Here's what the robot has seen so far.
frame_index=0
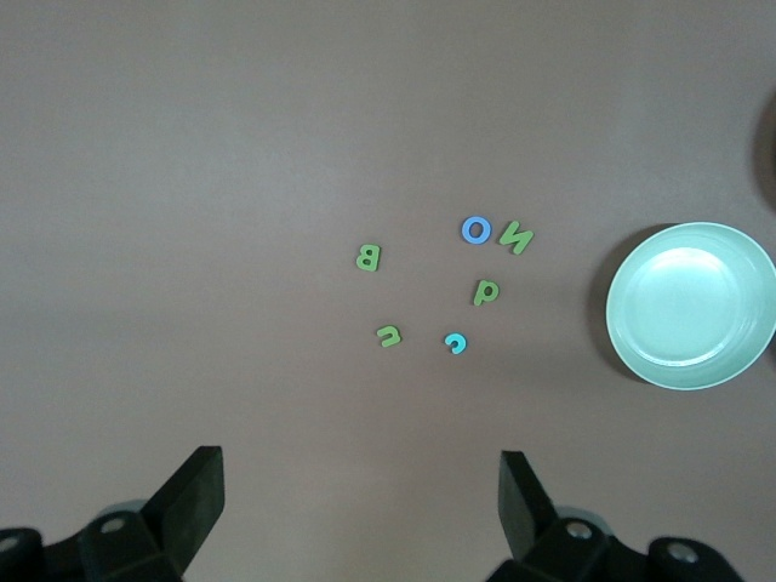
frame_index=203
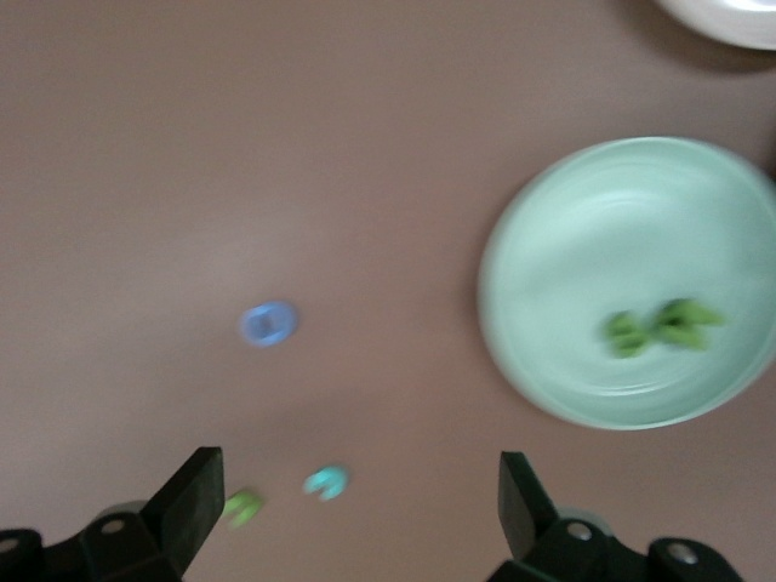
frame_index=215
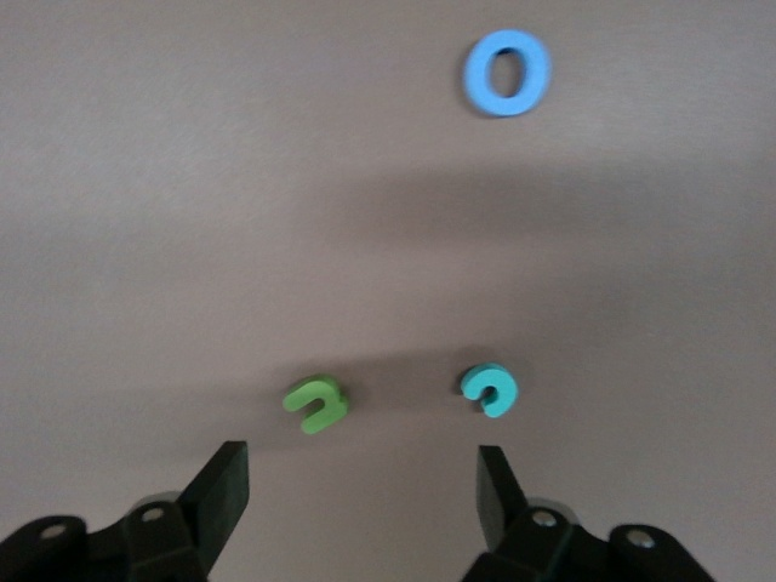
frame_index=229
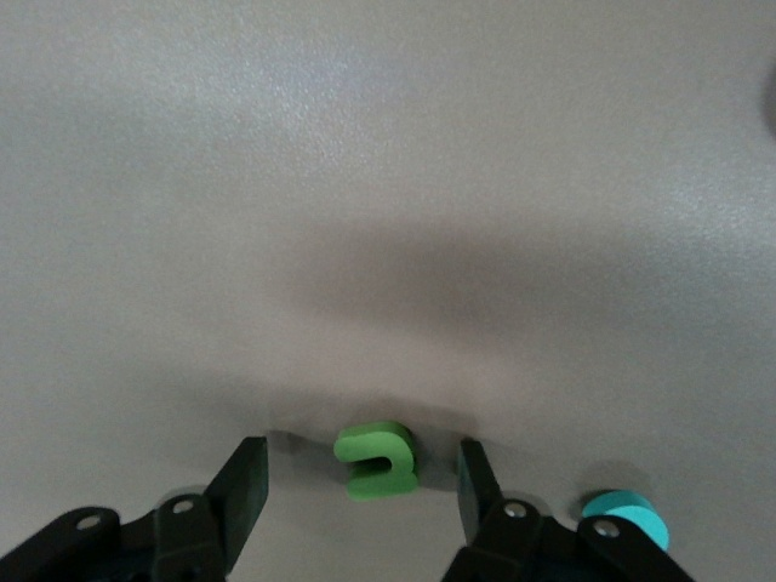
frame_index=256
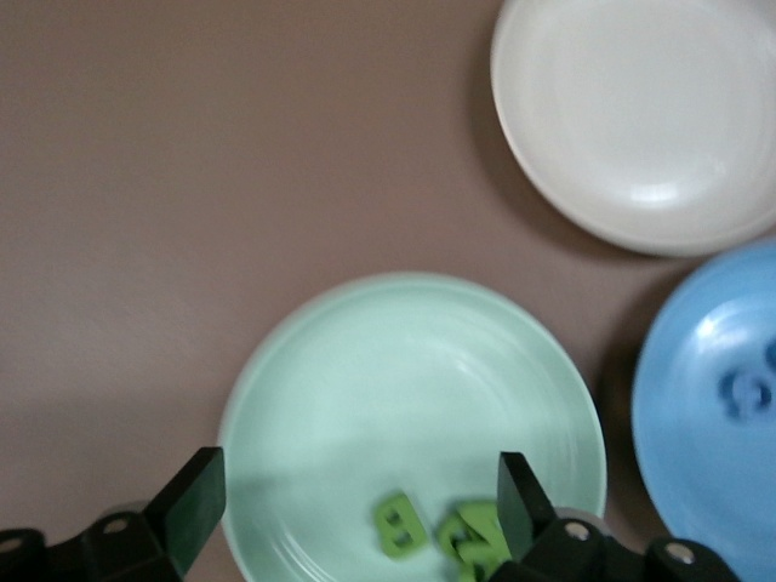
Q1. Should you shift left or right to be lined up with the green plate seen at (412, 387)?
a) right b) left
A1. a) right

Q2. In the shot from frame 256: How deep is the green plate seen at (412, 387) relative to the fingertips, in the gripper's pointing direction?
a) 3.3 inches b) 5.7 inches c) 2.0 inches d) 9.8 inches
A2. a) 3.3 inches

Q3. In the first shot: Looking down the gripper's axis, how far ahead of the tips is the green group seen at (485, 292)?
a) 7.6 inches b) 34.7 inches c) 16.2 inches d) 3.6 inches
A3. c) 16.2 inches

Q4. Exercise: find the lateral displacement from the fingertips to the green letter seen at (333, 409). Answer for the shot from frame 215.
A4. 0.7 inches left

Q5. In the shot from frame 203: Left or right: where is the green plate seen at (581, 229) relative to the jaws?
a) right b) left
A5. a) right

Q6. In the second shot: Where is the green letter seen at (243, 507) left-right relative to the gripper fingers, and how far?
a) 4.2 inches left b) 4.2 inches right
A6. a) 4.2 inches left

